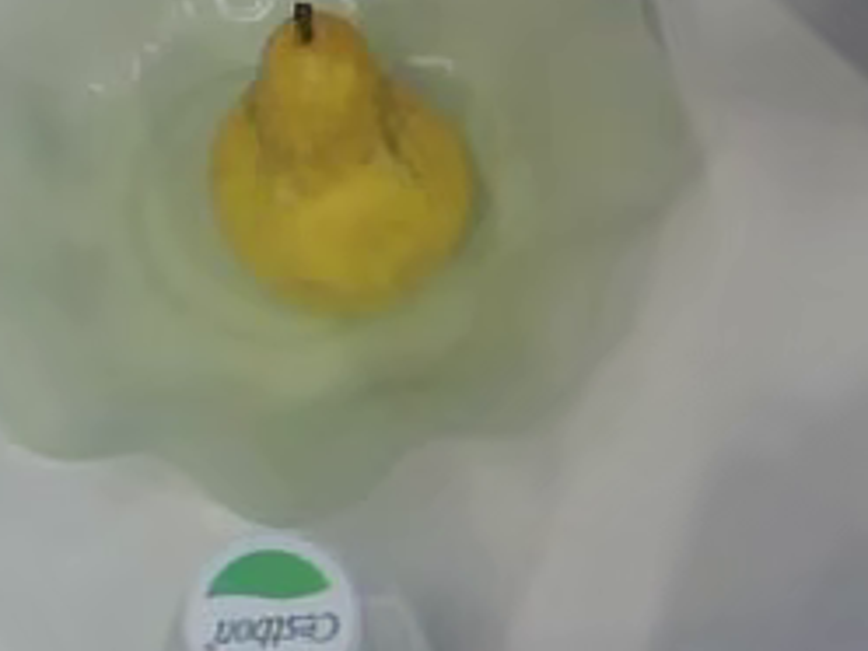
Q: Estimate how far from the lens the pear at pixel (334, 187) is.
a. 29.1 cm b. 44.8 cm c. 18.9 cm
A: b.
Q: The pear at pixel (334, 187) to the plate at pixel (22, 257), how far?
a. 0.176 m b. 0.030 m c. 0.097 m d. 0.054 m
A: c.
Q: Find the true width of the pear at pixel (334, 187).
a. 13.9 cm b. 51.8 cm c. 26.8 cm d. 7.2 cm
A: d.
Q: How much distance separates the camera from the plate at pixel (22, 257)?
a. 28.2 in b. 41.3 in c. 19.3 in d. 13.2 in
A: c.
